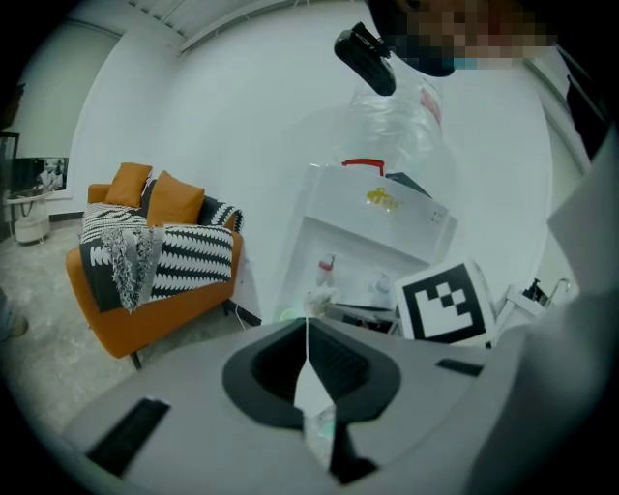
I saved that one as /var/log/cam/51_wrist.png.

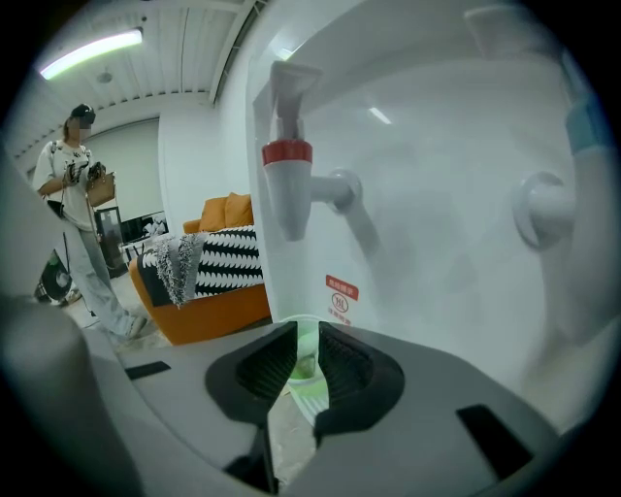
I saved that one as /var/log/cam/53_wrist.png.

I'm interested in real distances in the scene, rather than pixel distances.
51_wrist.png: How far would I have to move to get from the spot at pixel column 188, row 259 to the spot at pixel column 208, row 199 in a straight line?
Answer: ~45.5 cm
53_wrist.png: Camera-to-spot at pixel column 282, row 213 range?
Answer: Roughly 6.5 cm.
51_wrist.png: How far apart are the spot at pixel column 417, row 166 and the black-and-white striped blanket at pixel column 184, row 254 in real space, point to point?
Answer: I get 66.4 cm.
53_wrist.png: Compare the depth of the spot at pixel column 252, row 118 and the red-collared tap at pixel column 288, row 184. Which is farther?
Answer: The spot at pixel column 252, row 118 is farther.
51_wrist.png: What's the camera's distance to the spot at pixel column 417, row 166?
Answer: The depth is 23.4 cm.
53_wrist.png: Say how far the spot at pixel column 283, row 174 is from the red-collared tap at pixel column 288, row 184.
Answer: About 1.0 cm.
